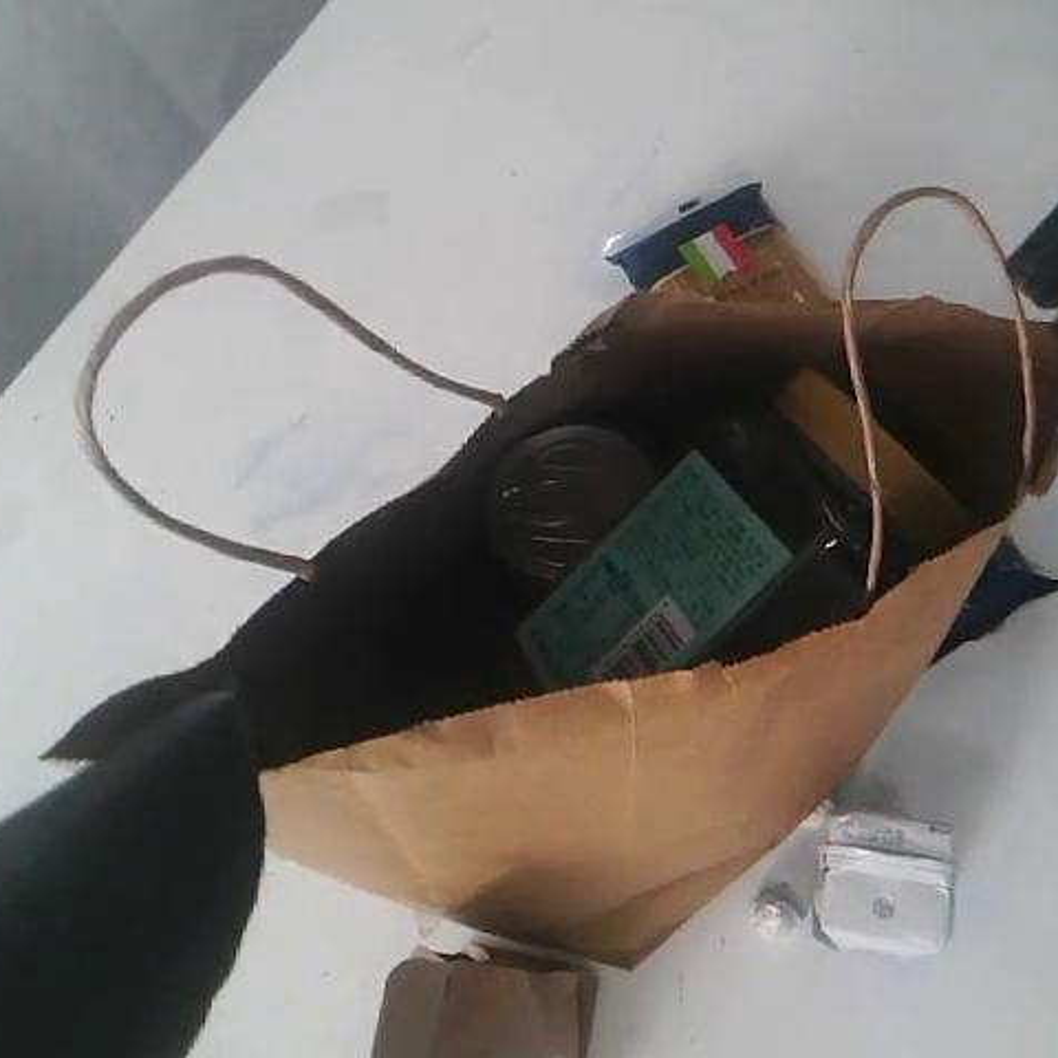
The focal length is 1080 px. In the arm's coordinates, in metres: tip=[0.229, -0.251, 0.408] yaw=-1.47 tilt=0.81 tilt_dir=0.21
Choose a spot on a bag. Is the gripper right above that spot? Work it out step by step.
Bag: at (571, 821)
Going straight down, the gripper lands at: (774, 937)
Offset right in the image ≈ -0.055 m
Offset up in the image ≈ 0.025 m
Image right, in the arm's axes = (cos(yaw), sin(yaw)) = (cos(-1.47), sin(-1.47)) = (0.101, -0.995)
Image up, in the arm's axes = (-sin(yaw), cos(yaw)) = (0.995, 0.101)
Move = offset right × image right + offset up × image up = -0.055 × (0.101, -0.995) + 0.025 × (0.995, 0.101) = (0.019, 0.057) m
New position = tip + move = (0.229, -0.251) + (0.019, 0.057) = (0.248, -0.194) m
Length of the move = √(0.019² + 0.057²) = 0.060 m
Lined up (within 0.02 m)? 0.060 ≥ 0.02, so no
